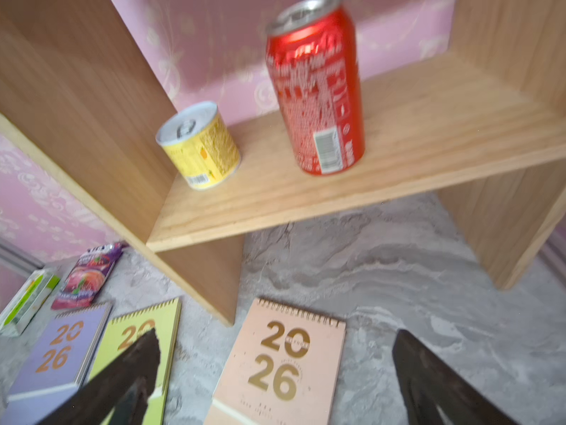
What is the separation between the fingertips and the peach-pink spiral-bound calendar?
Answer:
About 27.0 centimeters.
